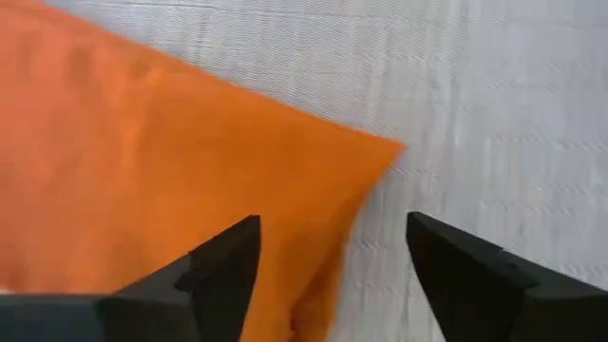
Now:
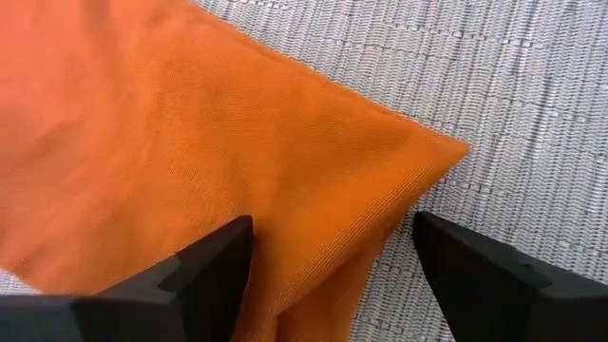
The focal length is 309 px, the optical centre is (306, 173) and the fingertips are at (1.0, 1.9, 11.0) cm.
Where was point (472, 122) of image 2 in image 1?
[405, 122]
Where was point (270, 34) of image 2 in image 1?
[238, 72]
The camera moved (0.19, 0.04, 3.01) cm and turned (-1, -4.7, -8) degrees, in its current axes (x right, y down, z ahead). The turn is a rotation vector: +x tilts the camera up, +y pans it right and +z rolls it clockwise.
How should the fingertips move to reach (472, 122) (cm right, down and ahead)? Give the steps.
Same point in image 1: (405, 122)
Lens distortion: small
With the camera's turn undone = (405, 122) rotated by (1, 4.7, 8) degrees = (441, 131)
Shift in x = 441 − 472 = -31 px
Pixels from centre = 441 − 306 = 135 px
Depth = (focal length × move right − pixels from centre × move ahead) / shift = (309 × 0.19 − 135 × 3.01) / (-31) = (58.71 − 406.35) / (-31) = -347.64 / (-31) = 11.2 cm
Right of the camera = (x − centre x) × depth / focal length = (472 − 306) × 11.2 / 309 = 6.0 cm
Down from the camera = (y − centre y) × depth / focal length = (122 − 173) × 11.2 / 309 = -1.8 cm
Offset = (right, down, depth) − fingertips = (6.0, -1.8, 11.2) − (1.0, 1.9, 11.0) = (5.0, -3.7, 0.2) cm
Between the fingers? no
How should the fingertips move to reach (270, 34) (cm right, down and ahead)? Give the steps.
Same point in image 1: (238, 72)
Lens distortion: small
With the camera's turn undone = (238, 72) rotated by (1, 4.7, 8) degrees = (279, 61)
Shift in y = 61 − 34 = 27 px
Pixels from centre = 61 − 173 = -112 px
Depth = (focal length × move down − pixels from centre × move ahead) / shift = (309 × 0.04 − (-112) × 3.01) / 27 = (12.36 − (-337.12)) / 27 = 349.48 / 27 = 12.9 cm
Right of the camera = (x − centre x) × depth / focal length = (270 − 306) × 12.9 / 309 = -1.5 cm
Down from the camera = (y − centre y) × depth / focal length = (34 − 173) × 12.9 / 309 = -5.8 cm
Offset = (right, down, depth) − fingertips = (-1.5, -5.8, 12.9) − (1.0, 1.9, 11.0) = (-2.5, -7.7, 1.9) cm
Between the fingers? no
